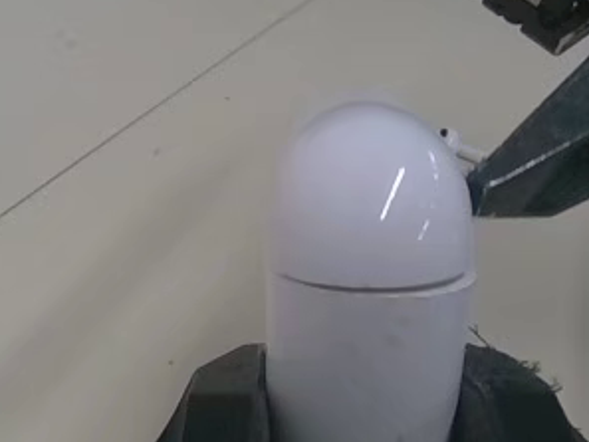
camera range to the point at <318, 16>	57.3 cm.
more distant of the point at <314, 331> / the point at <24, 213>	The point at <24, 213>.
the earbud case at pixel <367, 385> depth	7.3 cm.
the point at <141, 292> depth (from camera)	28.8 cm.
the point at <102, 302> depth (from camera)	28.0 cm.
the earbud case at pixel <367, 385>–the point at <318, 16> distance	52.5 cm.
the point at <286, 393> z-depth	7.7 cm.
